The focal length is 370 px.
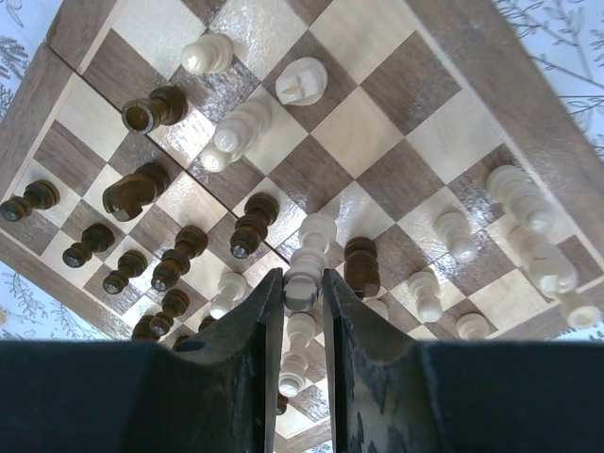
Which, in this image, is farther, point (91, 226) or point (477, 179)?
point (91, 226)

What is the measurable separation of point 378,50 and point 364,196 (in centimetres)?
6.5

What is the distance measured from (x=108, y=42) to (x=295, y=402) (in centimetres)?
24.3

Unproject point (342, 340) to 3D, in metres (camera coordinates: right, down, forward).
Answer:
(0.009, 0.026, 0.088)

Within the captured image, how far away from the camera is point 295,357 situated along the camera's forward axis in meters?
0.195

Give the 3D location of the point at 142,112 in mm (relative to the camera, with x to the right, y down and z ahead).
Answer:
(-65, -46, 145)

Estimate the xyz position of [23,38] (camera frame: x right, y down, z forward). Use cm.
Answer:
(-14.7, -10.0, 19.0)

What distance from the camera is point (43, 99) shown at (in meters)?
0.177

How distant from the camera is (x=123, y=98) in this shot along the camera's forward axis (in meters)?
0.172

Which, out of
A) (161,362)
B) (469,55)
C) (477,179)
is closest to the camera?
(161,362)

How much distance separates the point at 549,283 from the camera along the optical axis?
0.492 feet

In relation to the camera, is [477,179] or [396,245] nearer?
[477,179]

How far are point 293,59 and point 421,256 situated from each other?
0.114 metres

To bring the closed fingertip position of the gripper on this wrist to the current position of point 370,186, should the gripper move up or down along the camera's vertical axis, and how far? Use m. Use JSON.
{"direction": "up", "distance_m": 0.041}

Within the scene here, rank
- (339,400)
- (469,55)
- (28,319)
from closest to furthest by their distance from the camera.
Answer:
(339,400)
(469,55)
(28,319)

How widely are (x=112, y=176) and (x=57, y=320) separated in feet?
0.561

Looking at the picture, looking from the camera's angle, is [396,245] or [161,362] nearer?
[161,362]

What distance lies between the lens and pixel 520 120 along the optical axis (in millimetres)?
156

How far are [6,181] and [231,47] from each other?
0.152m

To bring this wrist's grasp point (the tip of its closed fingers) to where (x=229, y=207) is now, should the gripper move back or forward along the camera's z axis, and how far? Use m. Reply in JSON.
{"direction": "forward", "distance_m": 0.043}

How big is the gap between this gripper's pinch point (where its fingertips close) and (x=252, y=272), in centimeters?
6.8

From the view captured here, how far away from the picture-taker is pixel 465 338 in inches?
8.19

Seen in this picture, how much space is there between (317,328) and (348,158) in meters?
0.108

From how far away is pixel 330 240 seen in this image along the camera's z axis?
170mm

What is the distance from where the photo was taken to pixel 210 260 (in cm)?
21.1

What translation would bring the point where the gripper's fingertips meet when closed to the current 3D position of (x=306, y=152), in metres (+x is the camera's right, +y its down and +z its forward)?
(0.002, -0.056, 0.025)

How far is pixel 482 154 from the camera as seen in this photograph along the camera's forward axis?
0.164 metres
